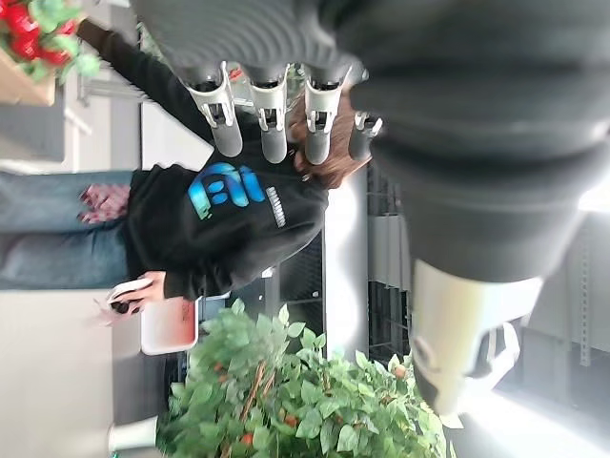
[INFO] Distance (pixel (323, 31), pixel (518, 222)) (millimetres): 113
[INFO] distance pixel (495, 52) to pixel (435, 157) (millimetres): 40
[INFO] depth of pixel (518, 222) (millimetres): 126
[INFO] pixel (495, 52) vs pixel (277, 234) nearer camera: pixel (495, 52)
